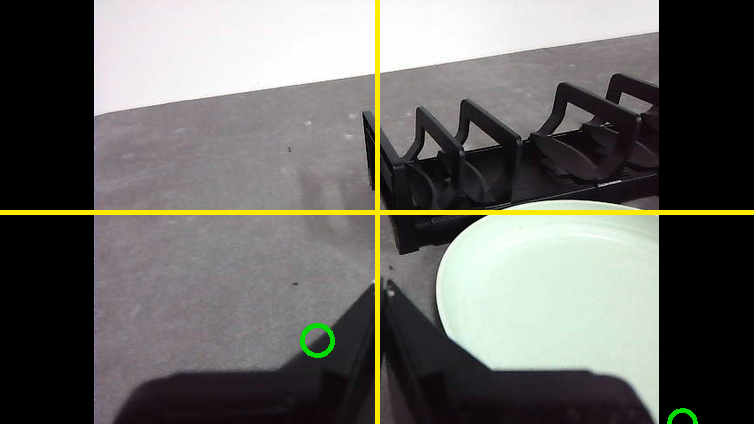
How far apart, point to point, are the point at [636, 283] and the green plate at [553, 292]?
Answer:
Around 5.6cm
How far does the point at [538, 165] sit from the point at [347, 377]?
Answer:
Around 37.9cm
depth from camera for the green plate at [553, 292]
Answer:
Around 27.5cm
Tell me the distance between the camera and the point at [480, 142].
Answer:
Around 47.9cm
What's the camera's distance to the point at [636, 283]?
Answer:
Around 27.3cm
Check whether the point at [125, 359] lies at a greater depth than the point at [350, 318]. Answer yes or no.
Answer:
Yes
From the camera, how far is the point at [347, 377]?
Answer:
Around 7.3cm
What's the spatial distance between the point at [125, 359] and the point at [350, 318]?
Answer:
Around 22.9cm
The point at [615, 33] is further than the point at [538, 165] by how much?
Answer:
Around 41.8cm
